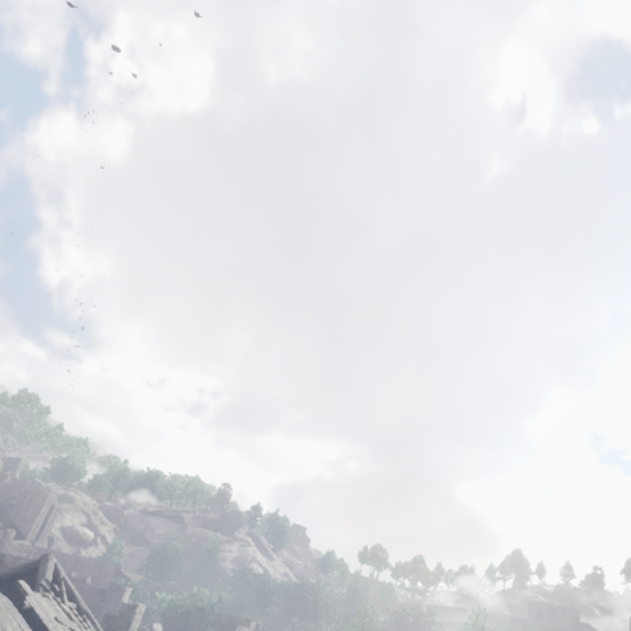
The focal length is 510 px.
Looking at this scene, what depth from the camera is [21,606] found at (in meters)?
12.1

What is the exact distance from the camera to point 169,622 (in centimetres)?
3791

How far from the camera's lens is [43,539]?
6217 cm

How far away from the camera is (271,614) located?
65203 mm

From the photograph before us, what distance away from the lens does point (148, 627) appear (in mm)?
33341

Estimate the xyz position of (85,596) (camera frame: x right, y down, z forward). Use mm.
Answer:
(-16447, 20442, 34599)

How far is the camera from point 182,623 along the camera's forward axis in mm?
37868

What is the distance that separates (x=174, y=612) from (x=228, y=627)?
472 cm

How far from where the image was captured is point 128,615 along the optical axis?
21.8 m

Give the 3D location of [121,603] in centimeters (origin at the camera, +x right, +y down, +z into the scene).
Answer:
(-1383, 2088, 3439)

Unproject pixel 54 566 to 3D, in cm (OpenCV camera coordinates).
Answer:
(-856, 843, 1614)

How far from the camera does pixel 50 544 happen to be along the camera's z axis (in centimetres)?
6584

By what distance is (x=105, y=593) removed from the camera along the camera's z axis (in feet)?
113
